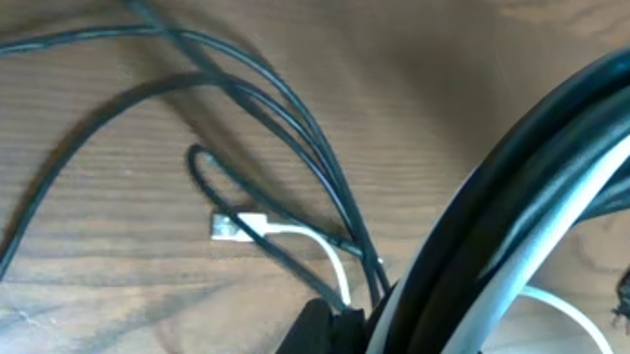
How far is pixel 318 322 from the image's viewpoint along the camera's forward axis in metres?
0.087

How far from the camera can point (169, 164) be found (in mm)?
295

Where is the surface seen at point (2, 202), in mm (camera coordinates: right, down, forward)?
(-126, 9, 256)

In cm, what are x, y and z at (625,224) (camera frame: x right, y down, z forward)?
(30.1, 4.6, 54.5)

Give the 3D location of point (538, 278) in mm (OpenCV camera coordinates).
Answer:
(179, 81, 462)

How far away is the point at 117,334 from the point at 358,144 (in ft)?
0.544

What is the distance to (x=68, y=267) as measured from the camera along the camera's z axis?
0.270 m

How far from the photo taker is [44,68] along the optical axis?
264mm

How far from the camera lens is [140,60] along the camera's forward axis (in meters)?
0.287

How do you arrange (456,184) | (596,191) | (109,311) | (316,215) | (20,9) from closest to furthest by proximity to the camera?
(596,191) → (20,9) → (109,311) → (316,215) → (456,184)

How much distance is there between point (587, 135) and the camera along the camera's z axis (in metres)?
0.066

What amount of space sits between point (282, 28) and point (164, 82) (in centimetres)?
7.6

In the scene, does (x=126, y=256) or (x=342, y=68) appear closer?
(x=126, y=256)

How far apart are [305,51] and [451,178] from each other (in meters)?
0.141

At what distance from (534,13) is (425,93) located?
6.07 inches

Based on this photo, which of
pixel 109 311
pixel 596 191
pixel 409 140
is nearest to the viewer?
pixel 596 191

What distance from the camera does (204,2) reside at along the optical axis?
30.5cm

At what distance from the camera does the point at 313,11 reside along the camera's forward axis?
34.3 cm

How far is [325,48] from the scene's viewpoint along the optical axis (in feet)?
1.140

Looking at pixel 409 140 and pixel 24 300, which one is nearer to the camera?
pixel 24 300

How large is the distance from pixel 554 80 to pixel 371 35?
207 millimetres

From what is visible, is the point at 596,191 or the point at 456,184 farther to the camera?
the point at 456,184

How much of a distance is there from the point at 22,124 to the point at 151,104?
5.5 centimetres
